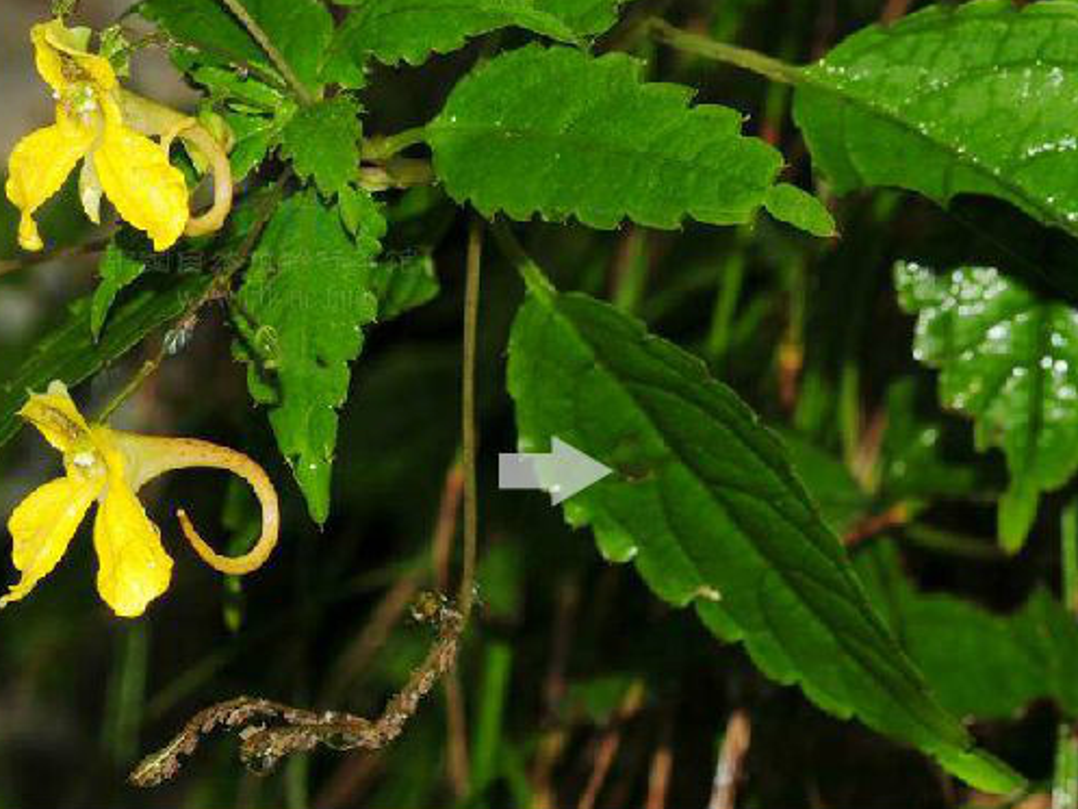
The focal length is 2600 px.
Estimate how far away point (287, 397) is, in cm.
31.0
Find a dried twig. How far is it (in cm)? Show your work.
Position in the image: (309, 725)
Opposite edges: (131, 781), (456, 647)
Size in pixels = √((456 - 131)² + (781 - 647)²) = 352 px
Real size ≈ 4.3 cm
Depth = focal length · real size / size in pixels = 2600 · 4.3 / 352 = 31.8 cm
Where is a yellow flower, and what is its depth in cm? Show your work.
Position in the image: (120, 506)
Opposite edges: (24, 497), (278, 528)
Size in pixels = √((278 - 24)² + (528 - 497)²) = 256 px
Real size ≈ 3.1 cm
Depth = focal length · real size / size in pixels = 2600 · 3.1 / 256 = 31.5 cm
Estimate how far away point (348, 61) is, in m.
0.323
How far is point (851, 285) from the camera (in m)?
0.396
